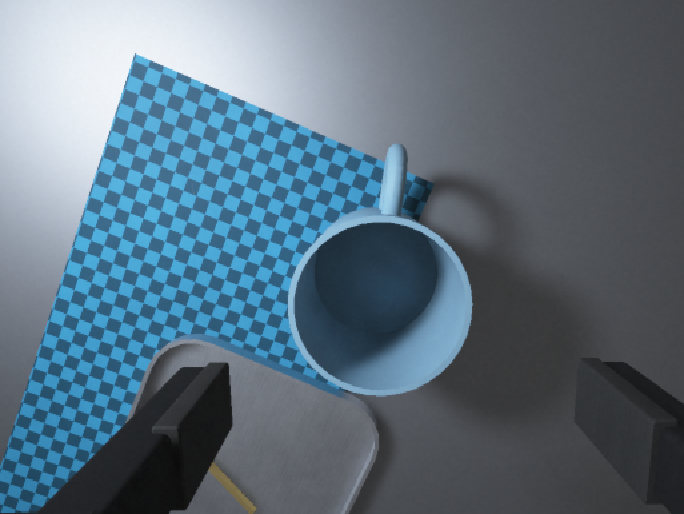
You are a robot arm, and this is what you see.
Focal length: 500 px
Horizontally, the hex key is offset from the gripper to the left.
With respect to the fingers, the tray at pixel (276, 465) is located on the left.
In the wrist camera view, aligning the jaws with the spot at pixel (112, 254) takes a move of 180 mm left and 14 mm up.
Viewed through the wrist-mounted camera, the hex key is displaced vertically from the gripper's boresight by 152 mm down.
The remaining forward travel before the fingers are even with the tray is 185 mm.
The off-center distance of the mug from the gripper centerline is 2 mm left.
